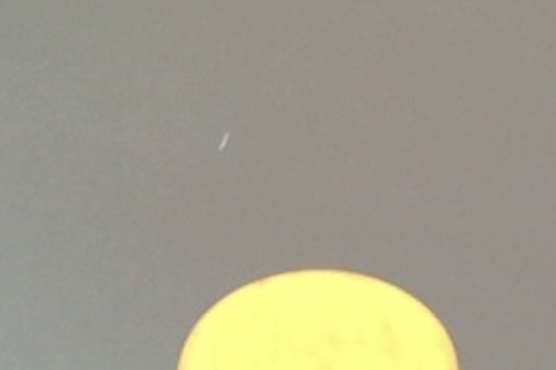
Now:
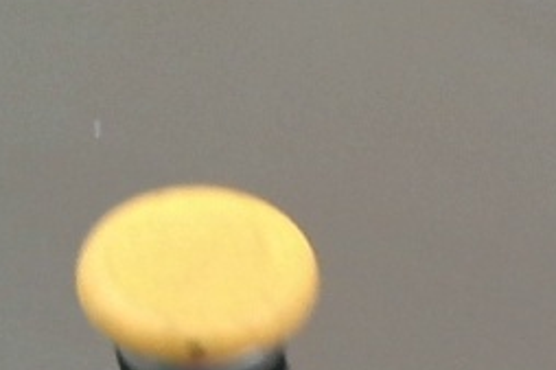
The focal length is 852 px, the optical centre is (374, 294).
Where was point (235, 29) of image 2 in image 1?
[347, 2]
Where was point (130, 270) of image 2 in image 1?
moved
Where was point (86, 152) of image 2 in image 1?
[216, 171]
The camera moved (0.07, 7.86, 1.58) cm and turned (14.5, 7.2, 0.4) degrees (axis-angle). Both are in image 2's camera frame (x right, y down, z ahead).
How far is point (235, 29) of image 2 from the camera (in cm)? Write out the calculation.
In image 1: (347, 2)
Lens distortion: small
With the camera's turn undone = (347, 2) rotated by (-14.5, -7.2, -0.4) degrees = (241, 227)
Parallax in y = 227 - 29 = 198 px
Pixels from centre = 227 - 294 = -67 px
Depth = (focal length * move down - pixels from centre * move ahead) / parallax = (852 * 7.86 - (-67) * 1.58) / 198 = (6696.72 - (-105.86)) / 198 = 6802.58 / 198 = 34.4 cm
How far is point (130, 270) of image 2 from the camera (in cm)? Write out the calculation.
In image 1: it moved, so can't triangulate
Estimated depth ~ 13.3 cm
